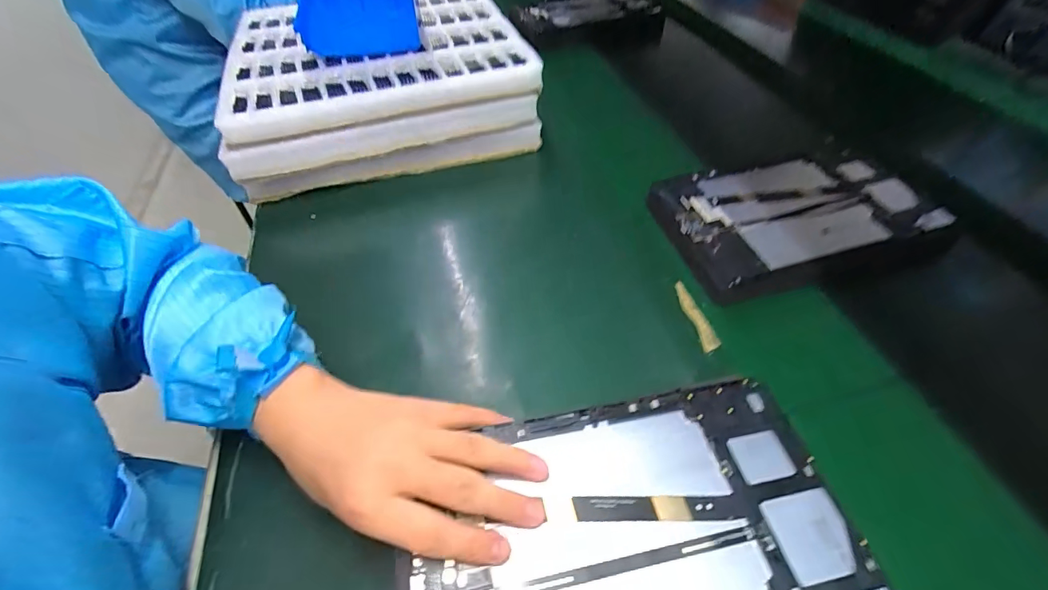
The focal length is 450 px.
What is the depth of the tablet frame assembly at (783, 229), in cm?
43.4
